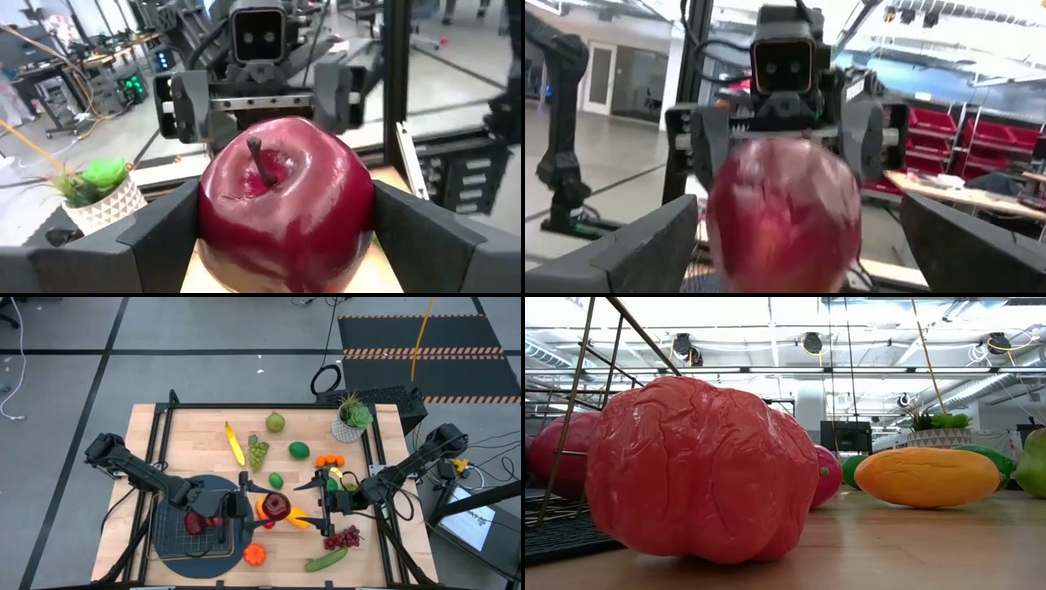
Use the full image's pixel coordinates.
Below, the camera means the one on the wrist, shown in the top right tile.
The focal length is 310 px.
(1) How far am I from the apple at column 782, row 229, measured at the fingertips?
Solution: 21 mm
